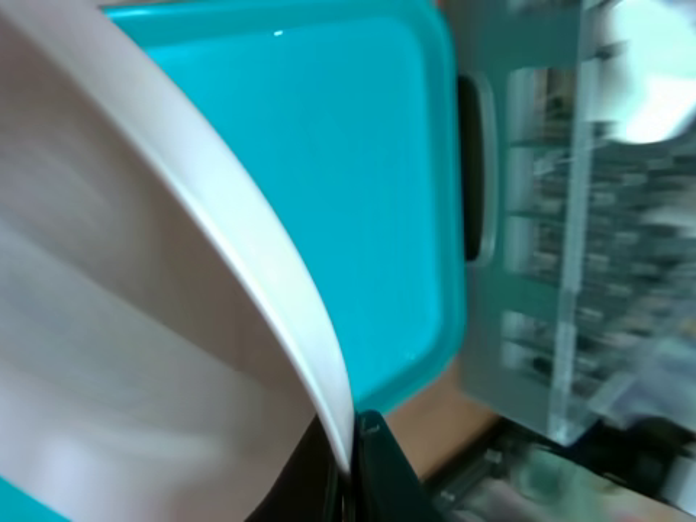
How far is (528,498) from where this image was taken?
0.540m

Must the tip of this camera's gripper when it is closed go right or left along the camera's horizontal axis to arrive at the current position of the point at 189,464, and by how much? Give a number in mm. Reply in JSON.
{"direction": "left", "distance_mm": 48}

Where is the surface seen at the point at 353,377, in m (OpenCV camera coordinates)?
(0.004, 0.090, 0.362)

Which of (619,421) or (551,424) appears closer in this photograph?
(551,424)

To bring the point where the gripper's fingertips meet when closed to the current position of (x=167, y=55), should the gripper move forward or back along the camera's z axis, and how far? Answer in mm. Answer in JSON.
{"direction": "forward", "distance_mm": 129}

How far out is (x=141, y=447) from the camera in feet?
0.493

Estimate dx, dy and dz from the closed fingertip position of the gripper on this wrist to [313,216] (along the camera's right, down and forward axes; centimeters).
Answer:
(-2.1, -6.2, 20.4)

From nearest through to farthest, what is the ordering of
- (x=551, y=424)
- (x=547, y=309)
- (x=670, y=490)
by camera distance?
1. (x=547, y=309)
2. (x=551, y=424)
3. (x=670, y=490)

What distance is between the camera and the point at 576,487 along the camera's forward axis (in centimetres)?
52.4

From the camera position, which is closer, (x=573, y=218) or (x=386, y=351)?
(x=573, y=218)

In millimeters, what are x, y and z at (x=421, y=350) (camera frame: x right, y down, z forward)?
(63, 77, 406)

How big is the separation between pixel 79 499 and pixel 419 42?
12.07 inches

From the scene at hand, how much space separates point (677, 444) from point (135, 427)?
488mm

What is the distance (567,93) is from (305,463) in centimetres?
29.5

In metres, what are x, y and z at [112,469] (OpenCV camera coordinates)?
(-0.077, 0.068, 0.152)

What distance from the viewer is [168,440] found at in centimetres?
14.6

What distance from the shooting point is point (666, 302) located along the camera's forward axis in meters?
0.540

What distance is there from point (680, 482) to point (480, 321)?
23.6cm

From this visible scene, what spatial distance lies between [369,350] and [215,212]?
1.029ft

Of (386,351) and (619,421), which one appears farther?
(619,421)

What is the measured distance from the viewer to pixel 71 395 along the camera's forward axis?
0.502 feet

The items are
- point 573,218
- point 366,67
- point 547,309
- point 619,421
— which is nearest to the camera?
point 366,67

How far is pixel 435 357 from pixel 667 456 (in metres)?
0.240

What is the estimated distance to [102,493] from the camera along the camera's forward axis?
0.151 meters

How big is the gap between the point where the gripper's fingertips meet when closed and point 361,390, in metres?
0.286

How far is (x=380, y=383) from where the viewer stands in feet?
1.259

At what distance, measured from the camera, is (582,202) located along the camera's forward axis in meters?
0.310
